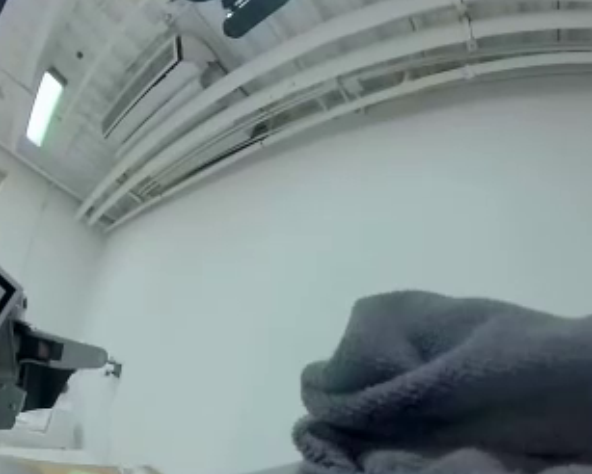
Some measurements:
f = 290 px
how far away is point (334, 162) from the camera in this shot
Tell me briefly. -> Roughly 1.49 metres from the viewpoint.
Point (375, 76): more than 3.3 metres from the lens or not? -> no
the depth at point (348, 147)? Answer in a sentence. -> I'd say 1.50 metres.
